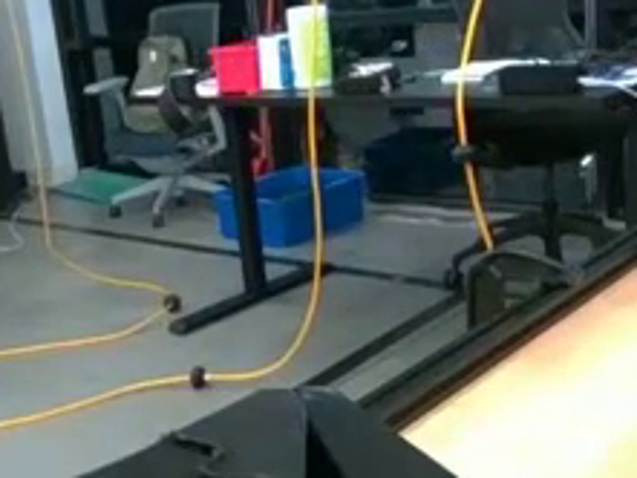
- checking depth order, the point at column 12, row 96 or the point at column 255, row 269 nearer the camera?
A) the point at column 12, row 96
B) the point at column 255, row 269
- B
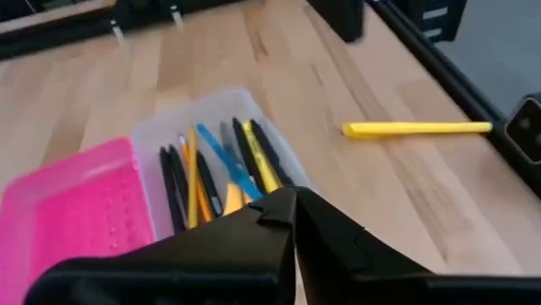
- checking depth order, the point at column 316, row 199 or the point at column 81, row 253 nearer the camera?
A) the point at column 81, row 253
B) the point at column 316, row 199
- B
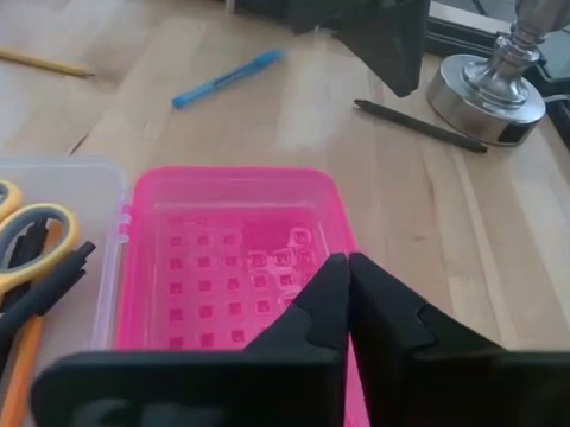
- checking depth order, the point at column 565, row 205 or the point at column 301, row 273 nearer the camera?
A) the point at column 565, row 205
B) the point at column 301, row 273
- B
